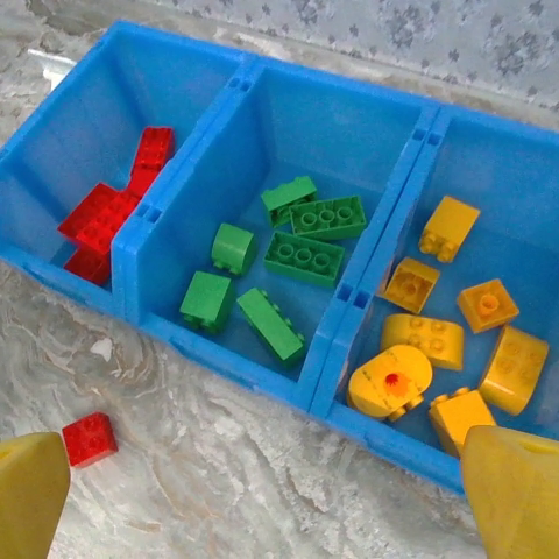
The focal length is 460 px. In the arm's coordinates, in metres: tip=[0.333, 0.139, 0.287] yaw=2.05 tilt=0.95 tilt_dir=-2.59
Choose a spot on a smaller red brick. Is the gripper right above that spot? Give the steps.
Smaller red brick: at (89, 437)
Spot straight below the gripper: (303, 506)
Gap right in the image ≈ -0.162 m
Gap up in the image ≈ 0.051 m
Image right, in the arm's axes = (cos(yaw), sin(yaw)) = (cos(2.05), sin(2.05)) = (-0.461, 0.887)
Image up, in the arm's axes = (-sin(yaw), cos(yaw)) = (-0.887, -0.461)
Move = gap right × image right + gap up × image up = -0.162 × (-0.461, 0.887) + 0.051 × (-0.887, -0.461) = (0.029, -0.167) m
Target = tip + move = (0.333, 0.139) + (0.029, -0.167) = (0.362, -0.028) m
Distance to move = √(0.029² + (-0.167)²) = 0.169 m
Lined up (within 0.02 m)? 0.169 ≥ 0.02, so no
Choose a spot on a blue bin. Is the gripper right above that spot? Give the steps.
Blue bin: at (296, 121)
Spot straight below the gripper: (303, 506)
Gap right in the image ≈ 0.015 m
Gap up in the image ≈ 0.303 m
Image right, in the arm's axes = (cos(yaw), sin(yaw)) = (cos(2.05), sin(2.05)) = (-0.461, 0.887)
Image up, in the arm's axes = (-sin(yaw), cos(yaw)) = (-0.887, -0.461)
Move = gap right × image right + gap up × image up = 0.015 × (-0.461, 0.887) + 0.303 × (-0.887, -0.461) = (-0.276, -0.126) m
Target = tip + move = (0.333, 0.139) + (-0.276, -0.126) = (0.057, 0.013) m
Distance to move = √((-0.276)² + (-0.126)²) = 0.303 m
Lined up (within 0.02 m)? 0.303 ≥ 0.02, so no
